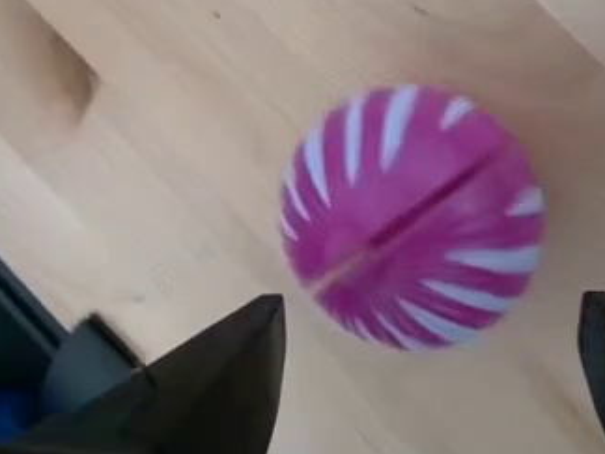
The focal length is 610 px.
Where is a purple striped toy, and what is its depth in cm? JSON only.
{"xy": [413, 198], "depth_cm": 10.8}
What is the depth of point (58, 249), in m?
0.208
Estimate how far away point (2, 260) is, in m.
0.223
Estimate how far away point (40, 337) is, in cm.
22.5
